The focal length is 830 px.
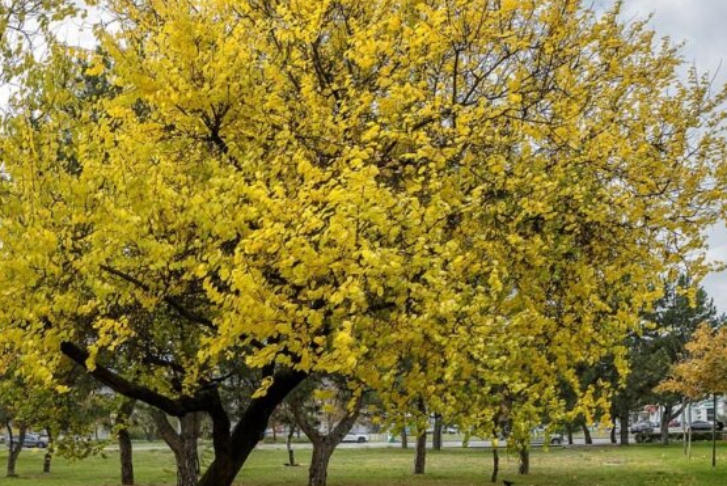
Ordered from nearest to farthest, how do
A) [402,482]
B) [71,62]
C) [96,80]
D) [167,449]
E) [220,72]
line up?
[220,72] < [71,62] < [96,80] < [402,482] < [167,449]

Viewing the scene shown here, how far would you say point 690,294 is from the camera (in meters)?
11.1

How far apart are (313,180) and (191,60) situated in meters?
2.52

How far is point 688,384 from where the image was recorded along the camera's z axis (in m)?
28.6

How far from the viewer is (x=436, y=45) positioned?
38.3 feet

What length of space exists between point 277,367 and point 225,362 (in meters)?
6.82

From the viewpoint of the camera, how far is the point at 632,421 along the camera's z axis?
214 ft

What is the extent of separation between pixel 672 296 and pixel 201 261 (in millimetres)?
50859

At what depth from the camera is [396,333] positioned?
9265 millimetres

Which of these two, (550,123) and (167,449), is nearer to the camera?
(550,123)

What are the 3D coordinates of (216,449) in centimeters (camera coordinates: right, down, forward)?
(-244, 344, 1356)

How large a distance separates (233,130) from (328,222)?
10.4ft

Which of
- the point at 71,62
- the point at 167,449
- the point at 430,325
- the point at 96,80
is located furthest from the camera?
the point at 167,449

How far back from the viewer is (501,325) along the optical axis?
966cm

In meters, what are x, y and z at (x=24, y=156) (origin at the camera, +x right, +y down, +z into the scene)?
(-4.17, -1.07, 9.89)

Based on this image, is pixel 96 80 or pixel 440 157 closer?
pixel 440 157

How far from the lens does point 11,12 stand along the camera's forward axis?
478 inches

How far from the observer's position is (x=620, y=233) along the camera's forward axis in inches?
488

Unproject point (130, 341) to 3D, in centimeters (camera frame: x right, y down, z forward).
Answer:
(-379, 160, 1319)

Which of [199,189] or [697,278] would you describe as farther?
[697,278]

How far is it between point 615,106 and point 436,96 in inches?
156

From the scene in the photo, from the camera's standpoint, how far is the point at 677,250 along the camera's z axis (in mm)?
13314

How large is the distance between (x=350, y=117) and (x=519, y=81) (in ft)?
9.74
